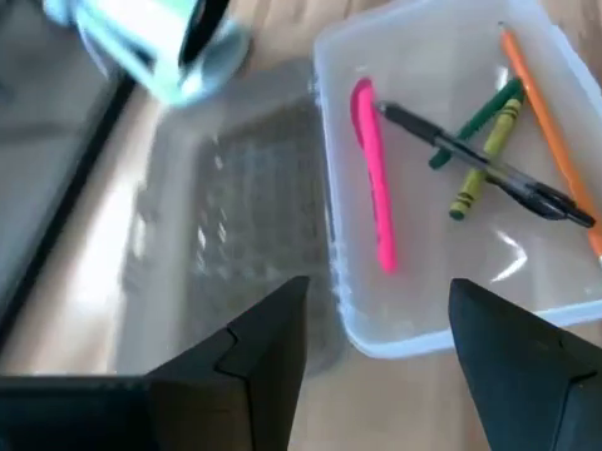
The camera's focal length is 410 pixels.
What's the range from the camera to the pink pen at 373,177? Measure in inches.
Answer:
9.3in
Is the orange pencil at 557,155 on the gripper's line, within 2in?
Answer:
no
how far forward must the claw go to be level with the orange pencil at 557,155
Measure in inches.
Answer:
4.5in
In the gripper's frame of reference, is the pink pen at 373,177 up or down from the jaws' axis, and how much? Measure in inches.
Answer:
up: 0.1in
